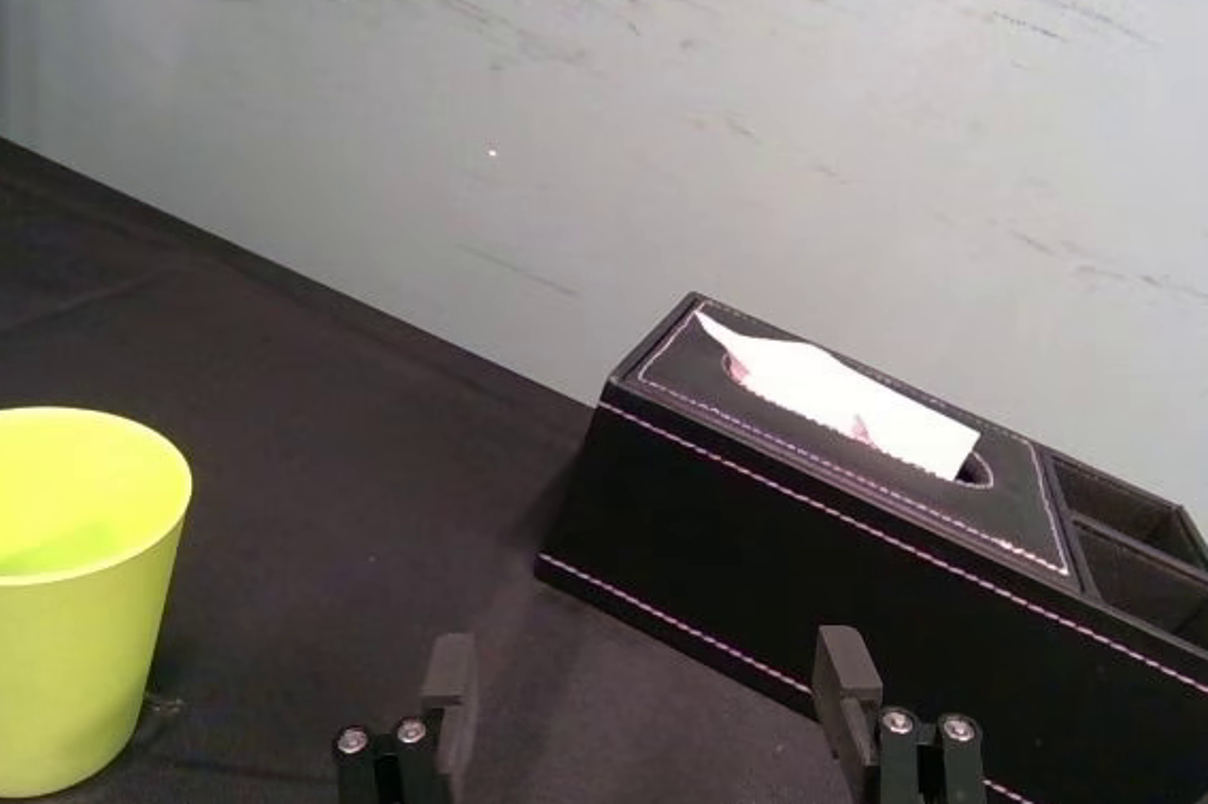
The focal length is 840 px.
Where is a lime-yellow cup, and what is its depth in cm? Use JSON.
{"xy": [39, 592], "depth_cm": 16.7}
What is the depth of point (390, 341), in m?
0.465
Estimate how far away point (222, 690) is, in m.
0.252
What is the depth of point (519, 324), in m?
0.765
